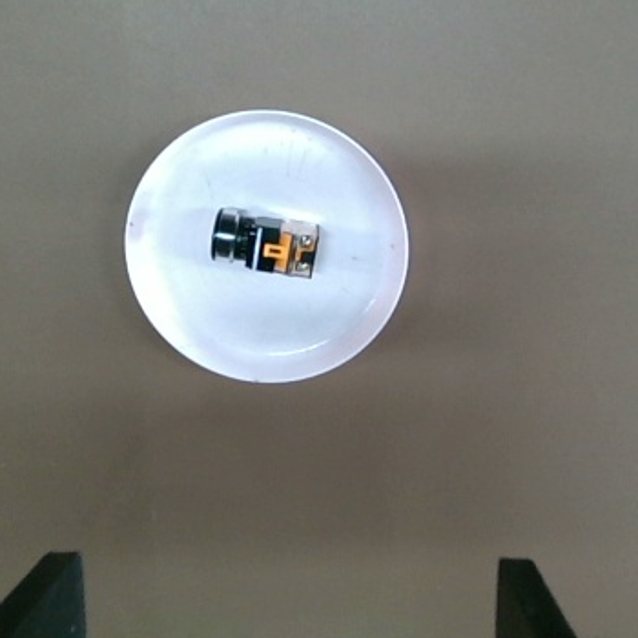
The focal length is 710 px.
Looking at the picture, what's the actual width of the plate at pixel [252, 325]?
About 18.5 centimetres across.
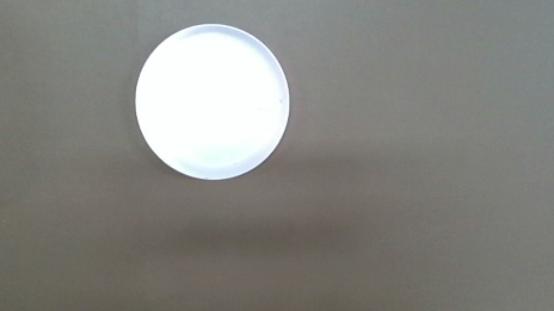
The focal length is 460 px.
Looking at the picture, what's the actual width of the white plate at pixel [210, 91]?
About 18.4 centimetres across.
